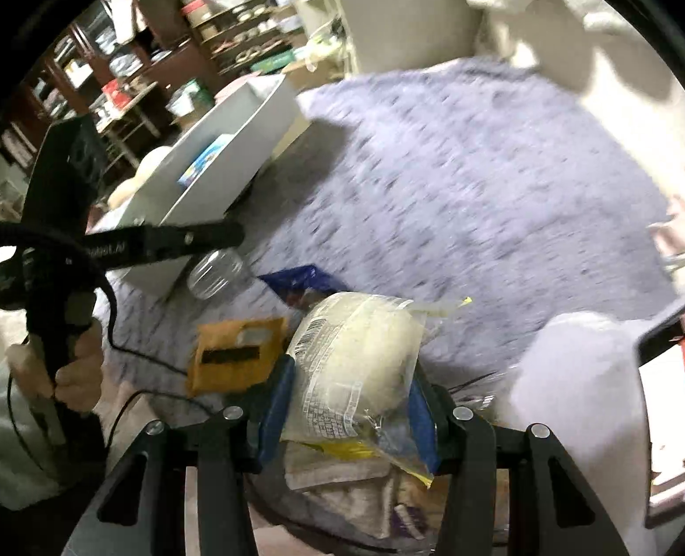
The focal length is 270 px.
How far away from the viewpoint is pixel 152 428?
6.1cm

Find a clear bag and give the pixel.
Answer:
[360, 345]

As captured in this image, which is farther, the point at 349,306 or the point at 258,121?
the point at 258,121

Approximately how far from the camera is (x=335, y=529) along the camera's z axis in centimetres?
14.5

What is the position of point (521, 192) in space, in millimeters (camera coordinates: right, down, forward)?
(192, -96, 240)

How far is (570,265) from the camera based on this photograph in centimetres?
19.0

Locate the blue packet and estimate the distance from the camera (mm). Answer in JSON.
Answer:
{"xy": [305, 279], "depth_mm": 201}

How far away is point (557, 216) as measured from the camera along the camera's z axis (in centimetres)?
21.4

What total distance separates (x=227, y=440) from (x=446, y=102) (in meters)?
0.466

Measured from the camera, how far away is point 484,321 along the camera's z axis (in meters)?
0.200

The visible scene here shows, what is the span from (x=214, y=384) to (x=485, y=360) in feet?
0.750

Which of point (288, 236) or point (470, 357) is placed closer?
point (470, 357)

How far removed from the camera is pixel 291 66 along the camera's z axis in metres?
0.976

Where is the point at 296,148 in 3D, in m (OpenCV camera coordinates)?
(-0.070, -0.197, 0.377)

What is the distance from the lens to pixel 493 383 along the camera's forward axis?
170 millimetres

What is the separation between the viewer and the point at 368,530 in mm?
130

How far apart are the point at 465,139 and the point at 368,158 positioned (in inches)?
5.18

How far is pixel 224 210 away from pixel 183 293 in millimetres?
118

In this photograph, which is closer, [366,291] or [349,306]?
[349,306]
